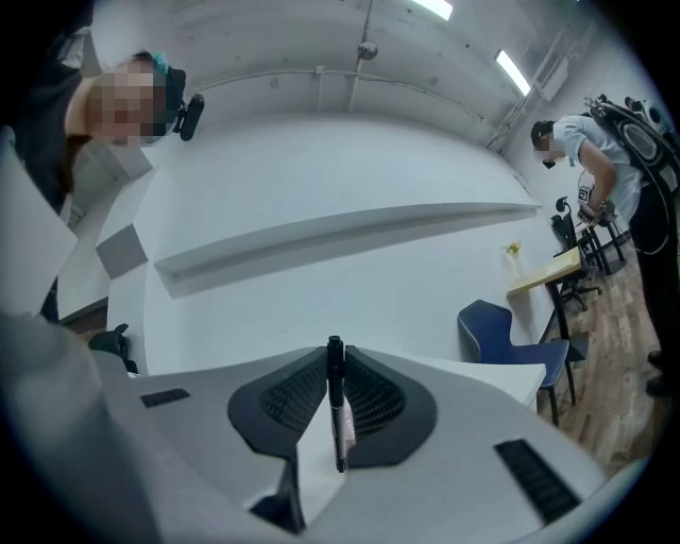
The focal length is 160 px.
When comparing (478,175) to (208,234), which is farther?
(478,175)

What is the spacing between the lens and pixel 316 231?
861 mm

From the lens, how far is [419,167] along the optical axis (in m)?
1.126

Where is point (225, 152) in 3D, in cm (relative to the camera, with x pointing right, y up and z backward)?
(-91.4, 93.1, -95.5)

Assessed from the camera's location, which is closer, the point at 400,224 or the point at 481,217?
the point at 400,224

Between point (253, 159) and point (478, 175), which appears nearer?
point (253, 159)

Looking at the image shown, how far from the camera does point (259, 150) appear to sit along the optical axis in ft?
3.223

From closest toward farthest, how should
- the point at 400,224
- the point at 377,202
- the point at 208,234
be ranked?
the point at 208,234 < the point at 377,202 < the point at 400,224

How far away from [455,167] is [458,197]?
605mm

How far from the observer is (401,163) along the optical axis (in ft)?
3.620

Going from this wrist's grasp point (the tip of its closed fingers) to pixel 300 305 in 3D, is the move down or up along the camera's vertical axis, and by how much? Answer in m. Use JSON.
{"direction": "down", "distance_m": 0.125}

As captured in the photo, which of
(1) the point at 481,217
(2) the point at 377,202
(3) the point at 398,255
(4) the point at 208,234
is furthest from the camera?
(1) the point at 481,217

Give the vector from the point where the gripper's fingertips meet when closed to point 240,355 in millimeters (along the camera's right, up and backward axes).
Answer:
(-449, -346, -510)

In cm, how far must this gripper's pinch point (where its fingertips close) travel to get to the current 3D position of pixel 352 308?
68.9

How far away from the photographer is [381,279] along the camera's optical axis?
33.93 inches

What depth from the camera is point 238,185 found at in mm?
800

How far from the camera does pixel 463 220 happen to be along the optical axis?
3.976 feet

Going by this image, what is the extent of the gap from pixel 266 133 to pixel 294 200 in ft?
3.320

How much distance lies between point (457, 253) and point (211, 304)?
62.56 inches

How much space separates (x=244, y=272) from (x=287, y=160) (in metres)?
0.782

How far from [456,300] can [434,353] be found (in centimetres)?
37.1

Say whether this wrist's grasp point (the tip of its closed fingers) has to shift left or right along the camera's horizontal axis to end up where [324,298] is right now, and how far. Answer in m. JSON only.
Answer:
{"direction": "left", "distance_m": 0.069}

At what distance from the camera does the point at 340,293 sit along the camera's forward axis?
80.0 cm

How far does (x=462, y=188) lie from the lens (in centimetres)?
112.5

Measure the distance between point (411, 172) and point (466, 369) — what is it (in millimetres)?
1269

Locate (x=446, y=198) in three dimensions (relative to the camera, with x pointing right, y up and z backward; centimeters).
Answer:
(79.0, 52.2, -100.5)

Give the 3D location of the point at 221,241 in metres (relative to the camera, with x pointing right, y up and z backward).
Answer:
(-0.563, 0.128, -0.658)
